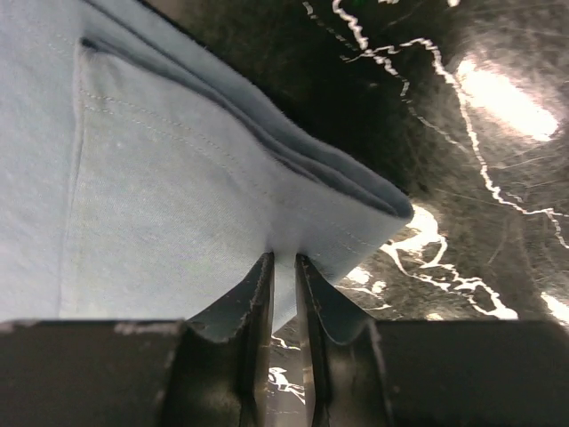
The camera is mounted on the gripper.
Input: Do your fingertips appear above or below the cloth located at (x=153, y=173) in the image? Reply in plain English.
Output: In the image, the fingertips are below the cloth located at (x=153, y=173).
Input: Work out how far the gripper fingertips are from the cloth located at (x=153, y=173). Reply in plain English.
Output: The cloth lies roughly 0.066 m from the fingertips.
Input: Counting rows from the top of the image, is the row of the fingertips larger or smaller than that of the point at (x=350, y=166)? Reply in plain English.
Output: The row number is larger for the fingertips.
